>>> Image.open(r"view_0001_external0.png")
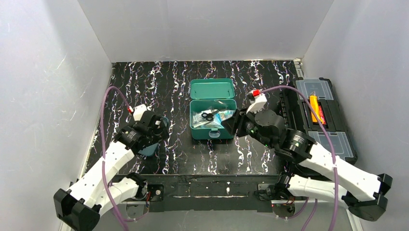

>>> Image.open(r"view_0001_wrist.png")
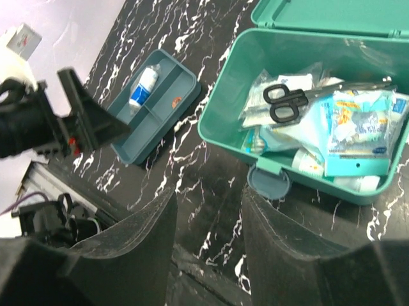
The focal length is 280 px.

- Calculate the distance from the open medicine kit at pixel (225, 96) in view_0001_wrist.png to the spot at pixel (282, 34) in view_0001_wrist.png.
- 10.3 cm
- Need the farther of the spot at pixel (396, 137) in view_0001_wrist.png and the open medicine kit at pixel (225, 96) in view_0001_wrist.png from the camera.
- the open medicine kit at pixel (225, 96) in view_0001_wrist.png
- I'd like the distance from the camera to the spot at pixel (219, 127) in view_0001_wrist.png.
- 38.3 cm
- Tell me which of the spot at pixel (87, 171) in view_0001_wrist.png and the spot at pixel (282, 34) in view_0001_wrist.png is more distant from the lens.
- the spot at pixel (87, 171) in view_0001_wrist.png
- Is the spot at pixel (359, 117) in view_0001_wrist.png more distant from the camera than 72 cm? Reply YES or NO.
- NO
